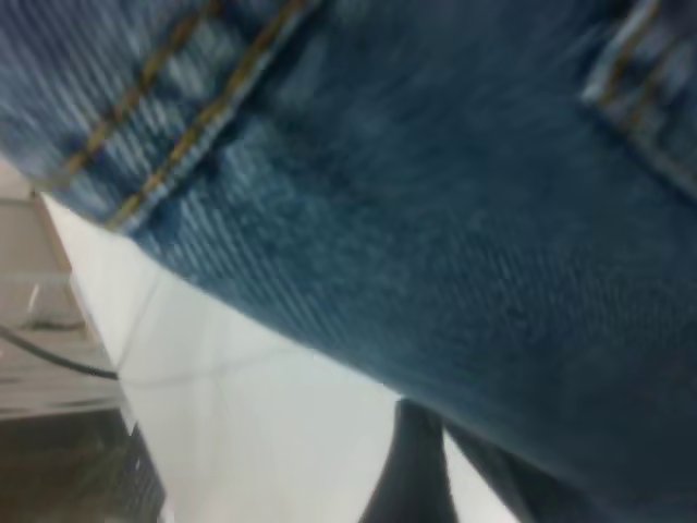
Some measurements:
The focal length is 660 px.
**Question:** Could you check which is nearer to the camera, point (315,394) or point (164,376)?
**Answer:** I'd say point (315,394).

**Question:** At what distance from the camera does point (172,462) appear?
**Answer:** 35.3 cm.

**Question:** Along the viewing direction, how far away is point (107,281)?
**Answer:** I'd say 42.4 cm.

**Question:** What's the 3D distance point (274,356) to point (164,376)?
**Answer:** Around 10.0 cm.

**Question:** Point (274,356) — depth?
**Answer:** Depth: 29.3 cm.

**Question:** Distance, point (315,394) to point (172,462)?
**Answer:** I'd say 12.4 cm.

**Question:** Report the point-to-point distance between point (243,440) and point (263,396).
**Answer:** Somewhere around 2.6 cm.

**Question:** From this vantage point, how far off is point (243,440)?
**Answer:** The camera is 30.7 cm from point (243,440).

